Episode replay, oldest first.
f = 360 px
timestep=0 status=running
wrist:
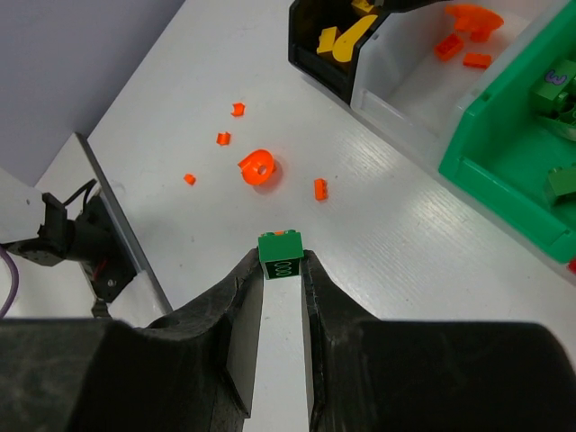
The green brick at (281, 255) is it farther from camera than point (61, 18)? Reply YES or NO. NO
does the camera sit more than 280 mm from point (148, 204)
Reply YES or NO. YES
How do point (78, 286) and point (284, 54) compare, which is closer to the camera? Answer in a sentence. Checking point (78, 286) against point (284, 54), the one with less depth is point (284, 54).
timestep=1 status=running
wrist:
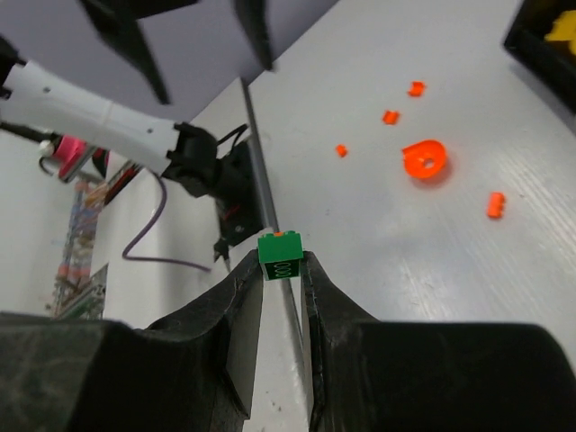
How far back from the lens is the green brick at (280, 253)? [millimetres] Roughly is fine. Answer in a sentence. The range from the camera to the green brick at (280, 253) is 129 mm.
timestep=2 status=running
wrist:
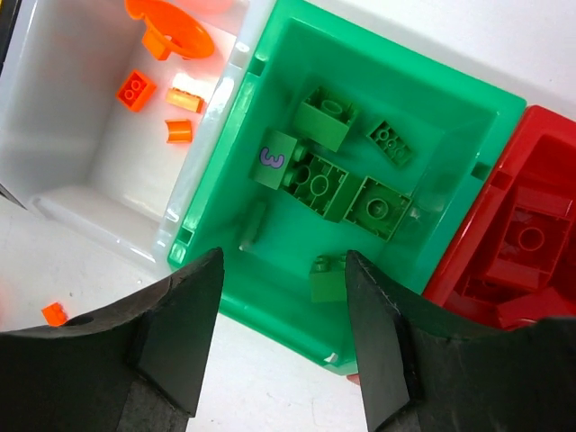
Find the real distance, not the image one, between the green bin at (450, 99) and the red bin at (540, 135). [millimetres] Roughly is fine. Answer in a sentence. The actual distance between the green bin at (450, 99) and the red bin at (540, 135) is close to 40 mm.
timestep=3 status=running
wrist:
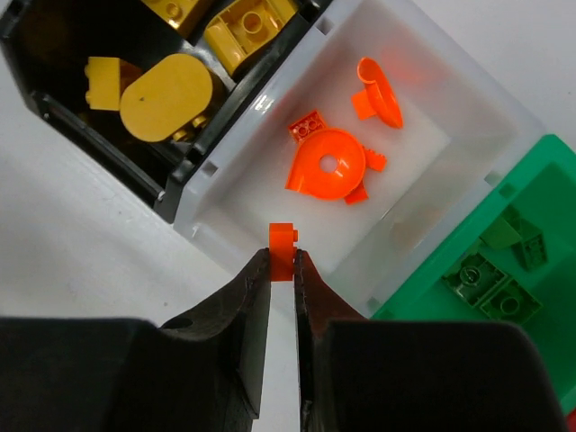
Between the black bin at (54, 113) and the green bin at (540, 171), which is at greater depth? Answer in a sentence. Of the black bin at (54, 113) and the green bin at (540, 171), the one with the larger depth is the black bin.
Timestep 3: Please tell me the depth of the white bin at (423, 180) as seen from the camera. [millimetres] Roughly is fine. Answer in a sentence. The depth of the white bin at (423, 180) is 243 mm.
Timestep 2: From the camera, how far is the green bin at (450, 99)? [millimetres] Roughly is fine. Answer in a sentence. The depth of the green bin at (450, 99) is 162 mm.
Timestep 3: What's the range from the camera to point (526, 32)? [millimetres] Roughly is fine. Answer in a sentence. As far as I can tell, point (526, 32) is 237 mm from the camera.
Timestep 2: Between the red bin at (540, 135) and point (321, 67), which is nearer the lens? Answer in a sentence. Weighing point (321, 67) against the red bin at (540, 135) for camera distance, the nearer is the red bin at (540, 135).
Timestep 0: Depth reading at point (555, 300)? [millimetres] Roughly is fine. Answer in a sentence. As far as I can tell, point (555, 300) is 278 mm from the camera.
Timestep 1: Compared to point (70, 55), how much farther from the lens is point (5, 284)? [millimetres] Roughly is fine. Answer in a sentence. The range offset of point (5, 284) beyond point (70, 55) is 1278 mm.
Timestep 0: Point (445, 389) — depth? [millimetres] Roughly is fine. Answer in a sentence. Point (445, 389) has a depth from the camera of 30 mm.
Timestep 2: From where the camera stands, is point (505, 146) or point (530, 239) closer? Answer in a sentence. Looking at point (505, 146) and point (530, 239), what sits nearer the lens is point (505, 146).
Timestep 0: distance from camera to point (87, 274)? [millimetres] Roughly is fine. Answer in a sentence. The z-distance from the camera to point (87, 274) is 598 mm.
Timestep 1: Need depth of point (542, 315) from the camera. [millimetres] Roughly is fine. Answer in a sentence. The range from the camera to point (542, 315) is 288 mm.
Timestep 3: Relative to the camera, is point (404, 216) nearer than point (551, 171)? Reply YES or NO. NO
